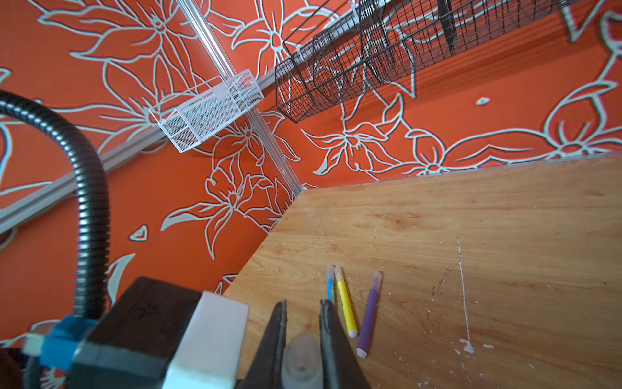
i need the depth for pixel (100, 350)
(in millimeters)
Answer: About 60 mm
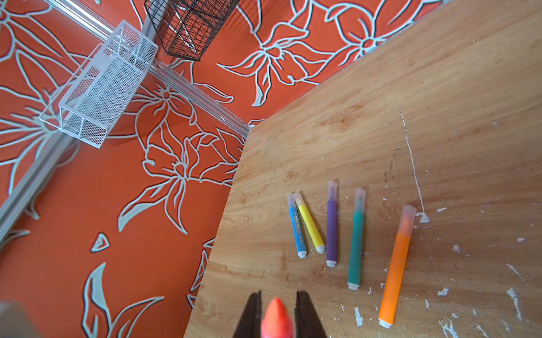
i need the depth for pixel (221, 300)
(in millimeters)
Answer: About 524 mm
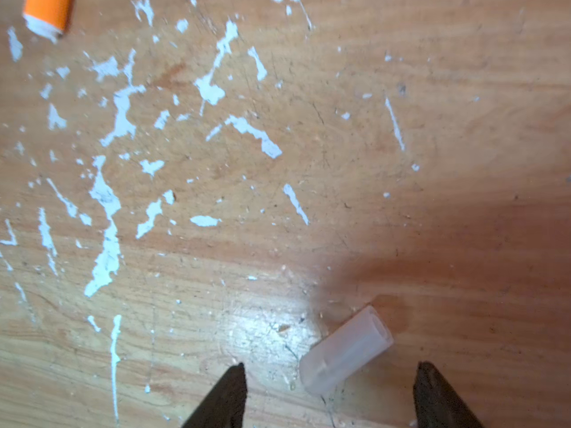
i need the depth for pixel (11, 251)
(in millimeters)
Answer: About 206 mm
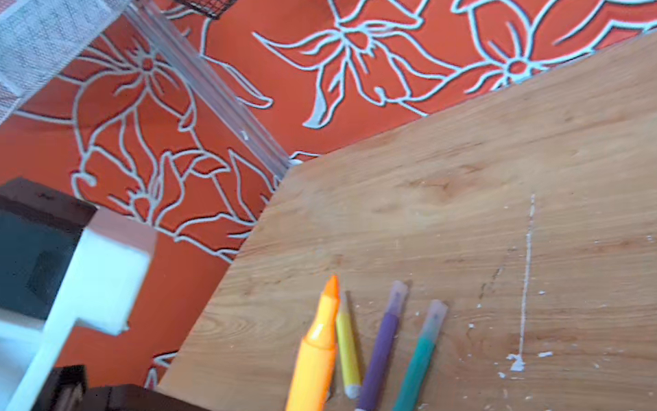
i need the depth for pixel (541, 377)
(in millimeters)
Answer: About 299 mm
